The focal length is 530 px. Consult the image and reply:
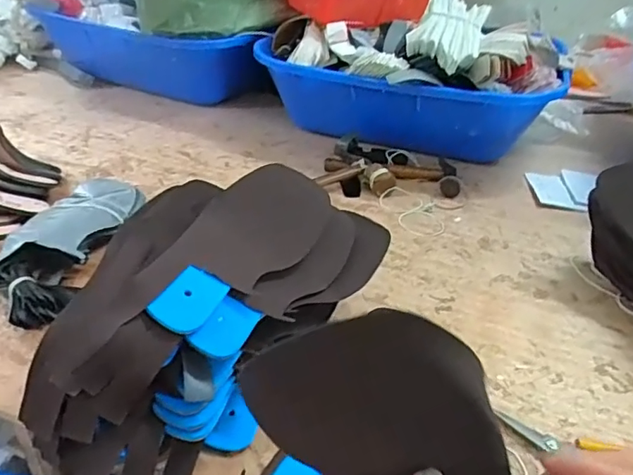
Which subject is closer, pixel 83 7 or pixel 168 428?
pixel 168 428

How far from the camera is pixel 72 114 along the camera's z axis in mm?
1136

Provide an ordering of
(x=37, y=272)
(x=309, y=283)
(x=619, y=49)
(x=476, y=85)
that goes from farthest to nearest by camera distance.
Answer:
(x=619, y=49) > (x=476, y=85) > (x=37, y=272) > (x=309, y=283)

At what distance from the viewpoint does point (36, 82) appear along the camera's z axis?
131.4cm

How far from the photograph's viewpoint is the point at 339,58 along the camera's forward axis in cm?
98.6

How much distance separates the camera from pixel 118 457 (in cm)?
43.4

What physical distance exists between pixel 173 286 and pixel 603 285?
0.565m

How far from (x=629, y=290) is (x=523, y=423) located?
0.265 meters

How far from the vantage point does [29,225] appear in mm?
681

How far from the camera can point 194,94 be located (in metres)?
1.201

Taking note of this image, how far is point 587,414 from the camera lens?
53.2 centimetres

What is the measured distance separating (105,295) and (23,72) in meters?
1.205

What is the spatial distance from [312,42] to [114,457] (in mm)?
809

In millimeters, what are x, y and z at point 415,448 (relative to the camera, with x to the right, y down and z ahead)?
(49, 105, 263)

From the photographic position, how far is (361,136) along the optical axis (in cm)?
102.4

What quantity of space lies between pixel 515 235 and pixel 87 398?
2.099 feet

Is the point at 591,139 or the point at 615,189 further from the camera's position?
the point at 591,139

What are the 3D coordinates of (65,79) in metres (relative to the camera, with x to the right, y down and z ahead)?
(-0.630, -0.397, 1.319)

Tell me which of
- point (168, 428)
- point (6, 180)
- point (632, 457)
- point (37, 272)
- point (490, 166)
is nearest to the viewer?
point (632, 457)

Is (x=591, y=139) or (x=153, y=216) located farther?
(x=591, y=139)

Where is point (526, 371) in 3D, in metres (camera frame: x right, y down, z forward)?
(0.232, 0.149, 0.582)

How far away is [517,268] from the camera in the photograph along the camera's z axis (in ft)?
2.432

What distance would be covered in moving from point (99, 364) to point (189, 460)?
0.405 feet
